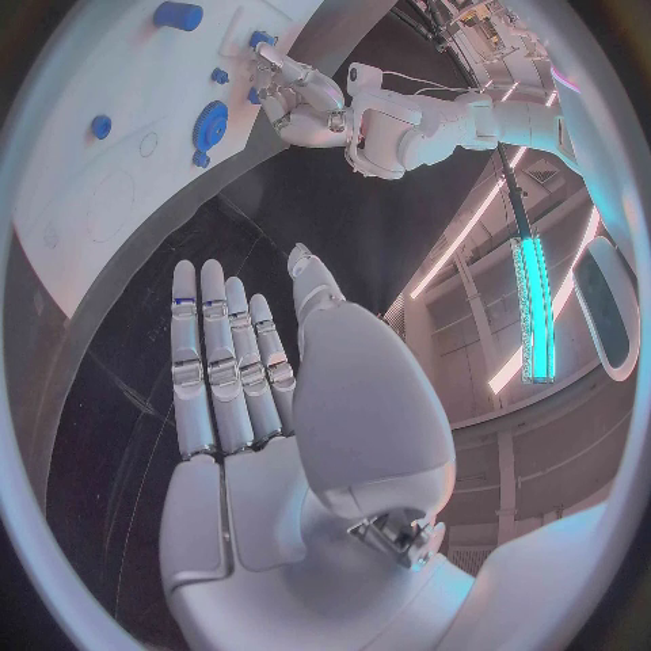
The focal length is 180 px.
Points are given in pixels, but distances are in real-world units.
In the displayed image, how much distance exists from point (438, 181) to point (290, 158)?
98.1cm

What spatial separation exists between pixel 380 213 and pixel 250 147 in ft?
3.015

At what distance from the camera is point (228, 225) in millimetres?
800

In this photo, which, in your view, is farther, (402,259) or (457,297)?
(457,297)

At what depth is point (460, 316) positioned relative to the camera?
2.216 meters

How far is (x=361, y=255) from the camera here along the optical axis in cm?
118.4

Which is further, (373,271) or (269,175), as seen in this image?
(373,271)

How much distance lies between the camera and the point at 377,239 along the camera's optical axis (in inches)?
44.62

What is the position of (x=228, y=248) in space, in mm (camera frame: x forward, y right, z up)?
(780, -433, 292)

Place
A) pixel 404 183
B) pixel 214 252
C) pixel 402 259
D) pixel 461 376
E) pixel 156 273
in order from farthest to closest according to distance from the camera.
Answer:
pixel 461 376 → pixel 402 259 → pixel 404 183 → pixel 214 252 → pixel 156 273

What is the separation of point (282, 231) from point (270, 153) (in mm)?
516

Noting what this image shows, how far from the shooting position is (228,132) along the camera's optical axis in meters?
0.224

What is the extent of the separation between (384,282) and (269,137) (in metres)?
1.140

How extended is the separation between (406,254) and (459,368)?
1839 mm

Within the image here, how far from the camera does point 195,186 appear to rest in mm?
249

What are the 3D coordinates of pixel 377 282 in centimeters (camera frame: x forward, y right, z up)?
(131.7, 43.8, 25.6)

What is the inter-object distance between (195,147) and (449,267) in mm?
3080

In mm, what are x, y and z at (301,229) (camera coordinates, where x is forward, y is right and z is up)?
(1030, -105, 455)

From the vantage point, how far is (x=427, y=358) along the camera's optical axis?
2.165 m

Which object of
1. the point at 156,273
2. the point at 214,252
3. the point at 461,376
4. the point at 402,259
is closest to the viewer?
the point at 156,273

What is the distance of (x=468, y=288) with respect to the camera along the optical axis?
198.1cm

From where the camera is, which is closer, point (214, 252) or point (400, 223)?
point (214, 252)

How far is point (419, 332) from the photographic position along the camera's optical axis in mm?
2181
